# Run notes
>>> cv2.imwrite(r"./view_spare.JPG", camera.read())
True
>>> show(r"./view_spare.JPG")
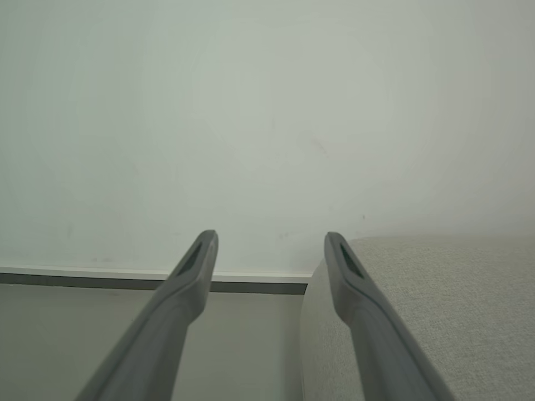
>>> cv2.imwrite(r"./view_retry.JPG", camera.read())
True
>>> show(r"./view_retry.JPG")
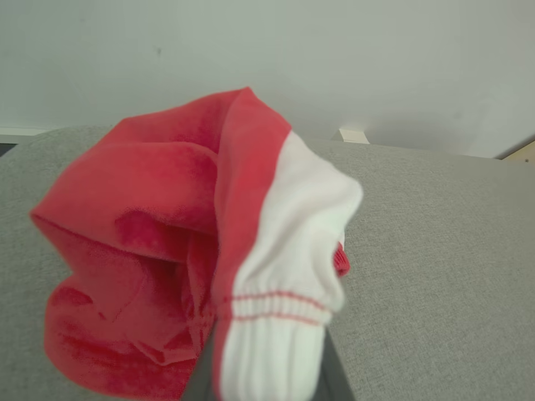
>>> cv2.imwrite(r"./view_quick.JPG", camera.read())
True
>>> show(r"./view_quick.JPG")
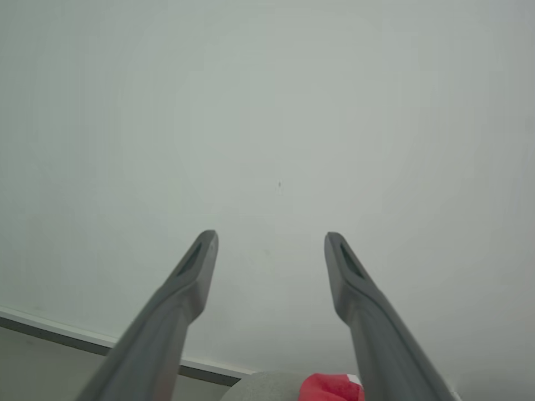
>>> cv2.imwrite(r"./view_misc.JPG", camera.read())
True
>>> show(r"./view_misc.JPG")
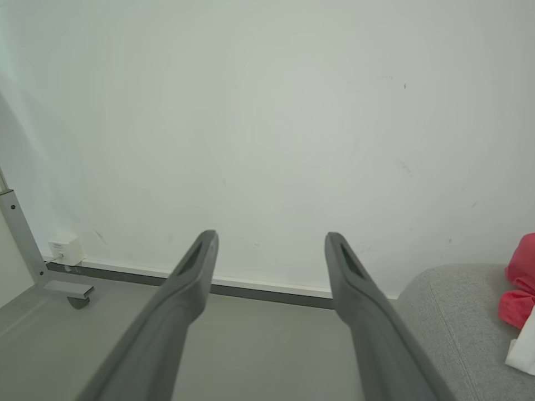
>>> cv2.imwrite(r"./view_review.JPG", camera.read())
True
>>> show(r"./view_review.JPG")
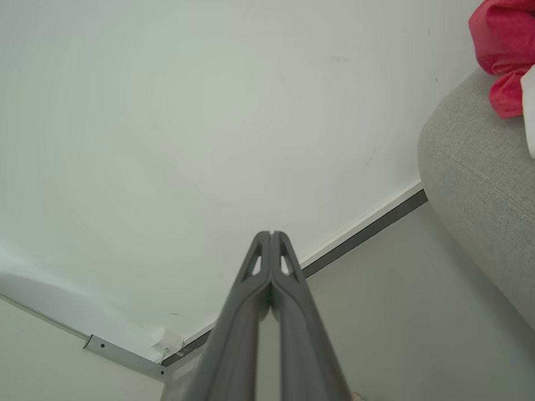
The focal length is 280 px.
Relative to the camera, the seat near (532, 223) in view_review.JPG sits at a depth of 19.7 cm.
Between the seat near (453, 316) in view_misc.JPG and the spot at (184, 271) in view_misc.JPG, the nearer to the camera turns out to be the spot at (184, 271) in view_misc.JPG.
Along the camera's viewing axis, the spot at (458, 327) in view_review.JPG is 44.7 cm out.
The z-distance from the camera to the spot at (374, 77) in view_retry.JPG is 47.9 cm.
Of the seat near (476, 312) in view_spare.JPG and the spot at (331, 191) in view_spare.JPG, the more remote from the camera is the spot at (331, 191) in view_spare.JPG.
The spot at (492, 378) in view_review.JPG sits 37.3 cm from the camera.
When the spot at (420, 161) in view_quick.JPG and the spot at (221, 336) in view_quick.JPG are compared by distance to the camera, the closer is the spot at (420, 161) in view_quick.JPG.
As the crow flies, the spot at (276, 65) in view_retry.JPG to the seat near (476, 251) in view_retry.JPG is 36.0 cm.
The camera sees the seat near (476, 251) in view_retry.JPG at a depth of 26.1 cm.
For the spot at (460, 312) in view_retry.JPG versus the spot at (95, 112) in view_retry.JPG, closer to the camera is the spot at (460, 312) in view_retry.JPG.
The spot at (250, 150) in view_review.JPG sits 61.0 cm from the camera.
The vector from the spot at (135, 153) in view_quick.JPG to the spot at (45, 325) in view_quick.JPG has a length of 54.3 cm.
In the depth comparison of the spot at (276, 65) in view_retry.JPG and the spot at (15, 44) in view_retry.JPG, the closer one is the spot at (15, 44) in view_retry.JPG.
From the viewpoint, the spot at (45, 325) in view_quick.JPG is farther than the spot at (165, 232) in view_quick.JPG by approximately 9.6 cm.
